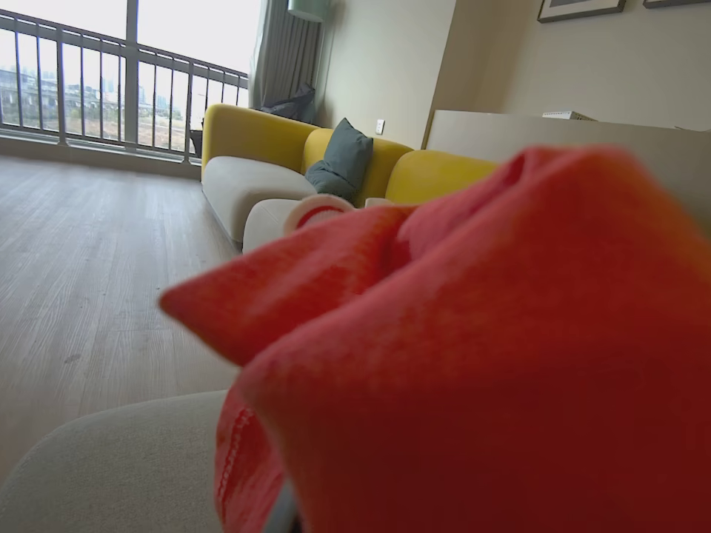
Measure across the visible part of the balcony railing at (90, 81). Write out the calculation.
Real size ≈ 72.7 cm
Endpoints: (76, 139), (102, 34)
Size in pixels = √((102 − 76)² + (139 − 34)²) = 108 px
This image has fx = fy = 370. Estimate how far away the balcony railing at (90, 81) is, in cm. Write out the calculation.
Depth = focal length × real size / size in pixels = 370 × 72.7 / 108 = 249.1 cm
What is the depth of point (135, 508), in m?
0.24
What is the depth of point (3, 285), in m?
1.01
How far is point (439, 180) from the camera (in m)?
1.23
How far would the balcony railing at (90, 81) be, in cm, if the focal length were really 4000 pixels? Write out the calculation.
Depth = focal length × real size / size in pixels = 4000 × 72.7 / 108 = 2692.6 cm
